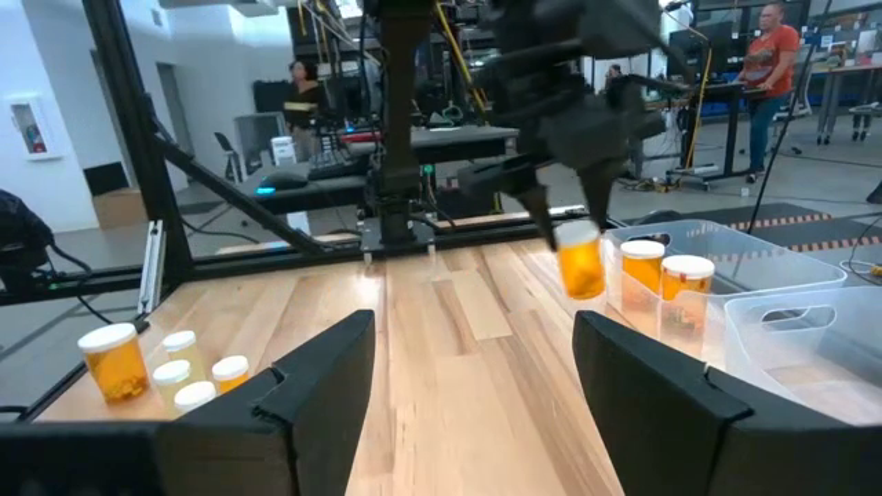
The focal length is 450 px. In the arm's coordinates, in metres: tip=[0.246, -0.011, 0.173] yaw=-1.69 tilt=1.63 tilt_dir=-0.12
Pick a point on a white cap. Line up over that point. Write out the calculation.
White cap: at (105, 338)
Going straight down, the gripper lands: below the image
Offset right in the image ≈ -0.335 m
Offset up in the image ≈ 0.266 m
Image right, in the arm's axes = (cos(yaw), sin(yaw)) = (cos(-1.69), sin(-1.69)) = (-0.119, -0.993)
Image up, in the arm's axes = (-sin(yaw), cos(yaw)) = (0.993, -0.119)
Move = offset right × image right + offset up × image up = -0.335 × (-0.119, -0.993) + 0.266 × (0.993, -0.119) = (0.304, 0.301) m
New position = tip + move = (0.246, -0.011) + (0.304, 0.301) = (0.550, 0.290) m
Distance to move = √(0.304² + 0.301²) = 0.428 m
Lined up to begin with (within 0.02 m)? 0.428 ≥ 0.02, so no
